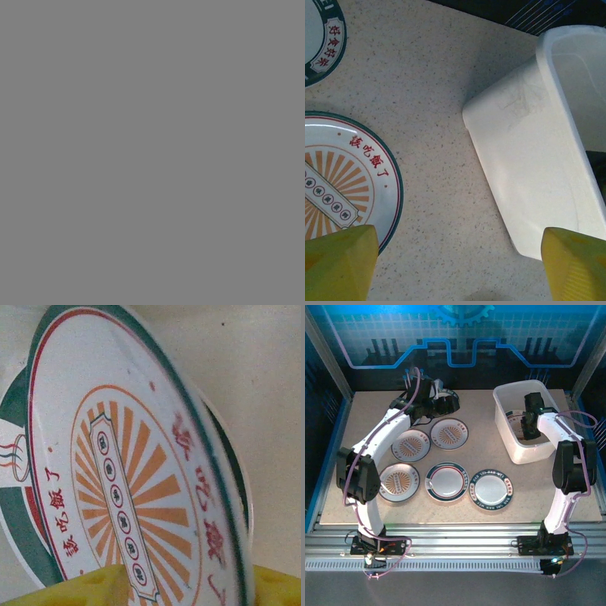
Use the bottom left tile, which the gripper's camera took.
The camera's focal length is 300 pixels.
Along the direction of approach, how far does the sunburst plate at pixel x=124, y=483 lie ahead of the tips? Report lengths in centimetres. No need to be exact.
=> 6 centimetres
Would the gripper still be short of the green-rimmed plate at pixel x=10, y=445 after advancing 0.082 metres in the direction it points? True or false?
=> true
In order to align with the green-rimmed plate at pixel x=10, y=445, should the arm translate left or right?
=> left
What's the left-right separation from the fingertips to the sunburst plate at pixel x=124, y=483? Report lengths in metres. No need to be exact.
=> left by 0.03 metres
